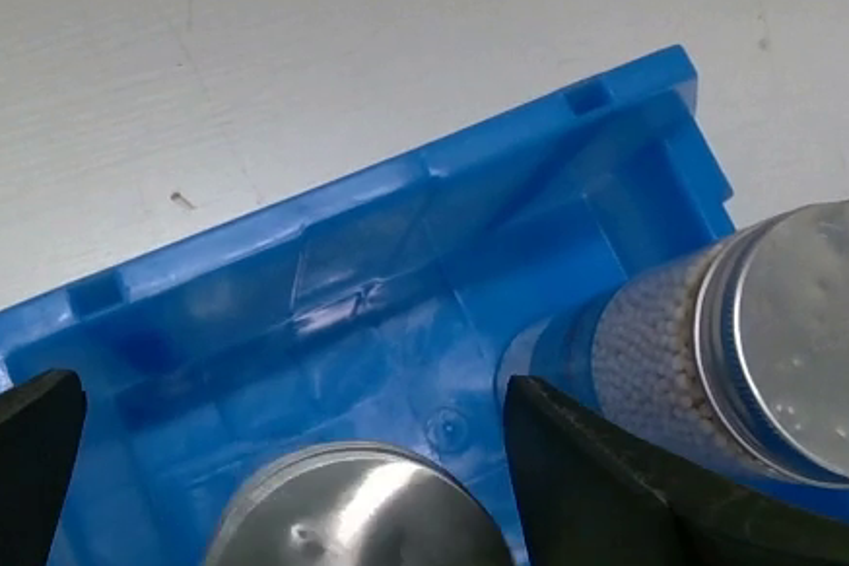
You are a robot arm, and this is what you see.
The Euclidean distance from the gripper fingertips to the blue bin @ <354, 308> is 15.0 centimetres.
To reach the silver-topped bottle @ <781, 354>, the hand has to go right.
